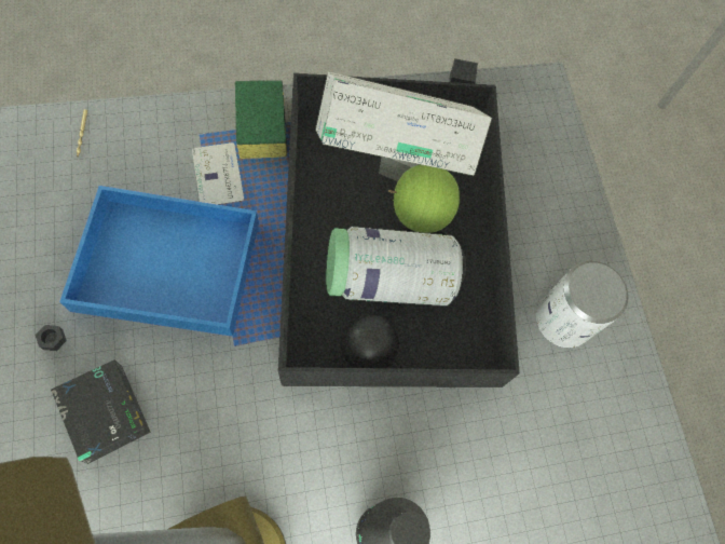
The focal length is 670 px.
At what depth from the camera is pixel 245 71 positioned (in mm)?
1880

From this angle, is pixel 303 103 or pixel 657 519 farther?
pixel 303 103

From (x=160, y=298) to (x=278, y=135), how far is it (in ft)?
0.81

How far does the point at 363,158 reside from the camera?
886 millimetres

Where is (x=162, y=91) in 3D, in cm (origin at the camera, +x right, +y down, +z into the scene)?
(-54.1, -49.0, 183.9)

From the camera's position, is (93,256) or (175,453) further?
(93,256)

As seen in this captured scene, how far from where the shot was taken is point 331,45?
193.3cm

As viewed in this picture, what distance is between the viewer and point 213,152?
877 mm

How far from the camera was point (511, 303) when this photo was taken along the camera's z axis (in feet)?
2.45

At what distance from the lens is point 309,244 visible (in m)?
0.84

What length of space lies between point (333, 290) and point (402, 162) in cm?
20.9

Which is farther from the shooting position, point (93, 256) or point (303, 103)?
point (303, 103)

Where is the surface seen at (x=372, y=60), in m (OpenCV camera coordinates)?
(0.030, -0.609, 1.923)

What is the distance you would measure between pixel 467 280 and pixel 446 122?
20.0cm

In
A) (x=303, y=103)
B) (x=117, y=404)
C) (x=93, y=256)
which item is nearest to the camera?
(x=117, y=404)

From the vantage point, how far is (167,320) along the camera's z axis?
2.502 ft

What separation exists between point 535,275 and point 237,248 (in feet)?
1.24

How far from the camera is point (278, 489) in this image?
0.73 metres

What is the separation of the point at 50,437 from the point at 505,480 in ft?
1.64

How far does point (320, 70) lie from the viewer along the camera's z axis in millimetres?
1899

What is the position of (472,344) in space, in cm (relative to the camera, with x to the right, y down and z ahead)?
(13.3, 8.8, 80.0)

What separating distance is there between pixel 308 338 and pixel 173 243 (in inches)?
8.00

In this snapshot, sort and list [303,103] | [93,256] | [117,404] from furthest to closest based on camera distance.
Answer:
[303,103]
[93,256]
[117,404]
